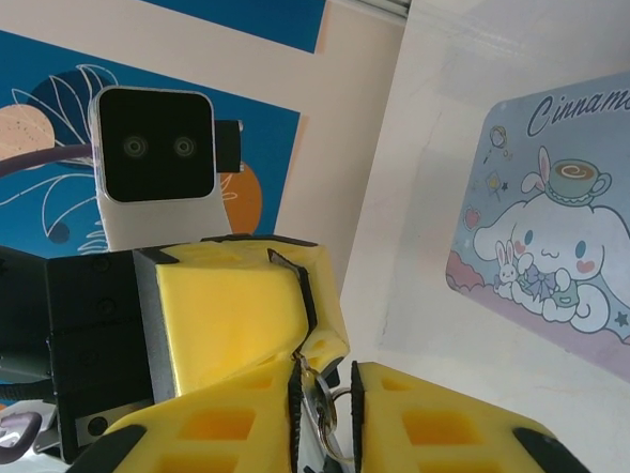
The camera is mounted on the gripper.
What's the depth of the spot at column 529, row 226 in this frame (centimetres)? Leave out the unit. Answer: 22.5
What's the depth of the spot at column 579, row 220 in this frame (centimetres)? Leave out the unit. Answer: 19.5
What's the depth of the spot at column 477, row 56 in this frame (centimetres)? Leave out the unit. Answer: 45.6
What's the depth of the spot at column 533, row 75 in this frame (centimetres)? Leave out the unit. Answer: 36.0
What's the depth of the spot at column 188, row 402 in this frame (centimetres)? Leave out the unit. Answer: 7.2
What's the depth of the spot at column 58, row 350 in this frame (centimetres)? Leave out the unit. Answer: 13.6
